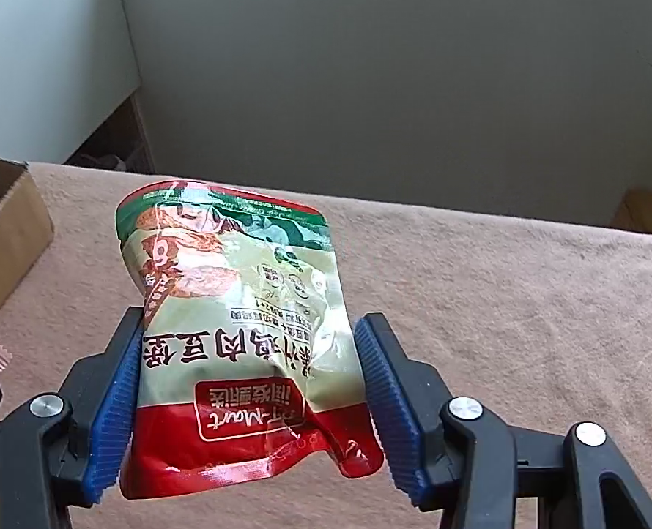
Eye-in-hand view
lens-to-surface at (298, 364) distance (m)	0.099
front-most of the surface at (184, 319), the surface at (119, 51)	surface at (184, 319)
the surface at (67, 423)-to-surface at (547, 90) depth gap (m)	0.563
true distance the surface at (184, 319) to the surface at (547, 90) (m)	0.722
the surface at (405, 334) camera range (m)	0.254
range the surface at (405, 334) to the surface at (298, 364) (m)	0.164
the surface at (190, 143) depth value (m)	0.823
